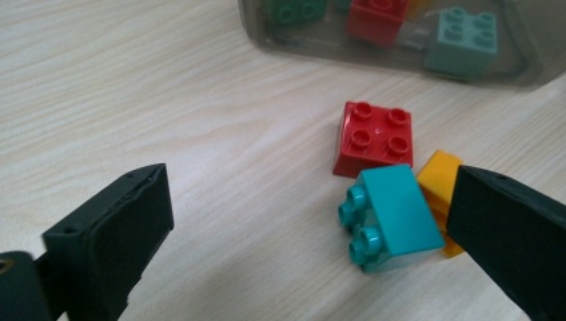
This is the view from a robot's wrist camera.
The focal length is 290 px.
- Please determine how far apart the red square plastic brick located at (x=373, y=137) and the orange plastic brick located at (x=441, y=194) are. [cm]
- 3.9 cm or so.
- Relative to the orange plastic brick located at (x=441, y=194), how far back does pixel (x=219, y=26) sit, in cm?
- 9.7 cm, approximately.
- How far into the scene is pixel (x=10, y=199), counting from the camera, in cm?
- Its depth is about 13.1 cm.
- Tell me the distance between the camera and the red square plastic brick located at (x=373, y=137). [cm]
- I'd say 13.1 cm.
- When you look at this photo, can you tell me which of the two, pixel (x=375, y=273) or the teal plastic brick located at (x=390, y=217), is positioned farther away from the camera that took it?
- My answer is pixel (x=375, y=273).
